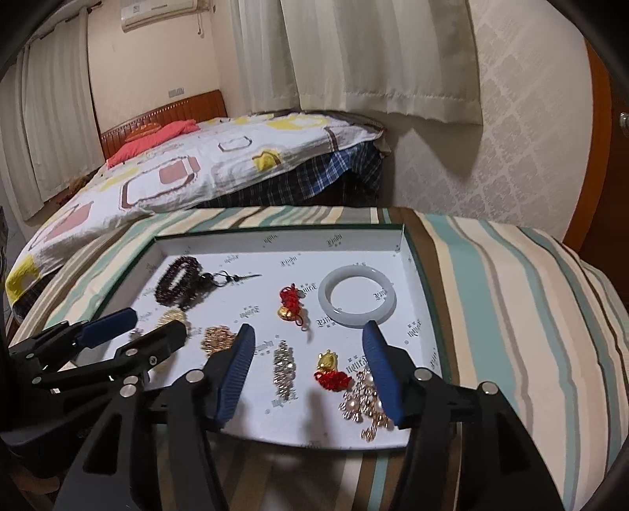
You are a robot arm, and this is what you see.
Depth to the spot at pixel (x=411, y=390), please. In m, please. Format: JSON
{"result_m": 0.071}
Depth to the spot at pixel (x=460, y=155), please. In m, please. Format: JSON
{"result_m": 0.563}
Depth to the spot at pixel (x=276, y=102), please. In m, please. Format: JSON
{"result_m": 1.023}
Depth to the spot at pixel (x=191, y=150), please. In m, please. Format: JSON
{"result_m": 0.714}
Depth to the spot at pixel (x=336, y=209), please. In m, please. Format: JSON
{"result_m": 0.380}
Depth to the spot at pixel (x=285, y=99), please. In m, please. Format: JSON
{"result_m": 1.015}
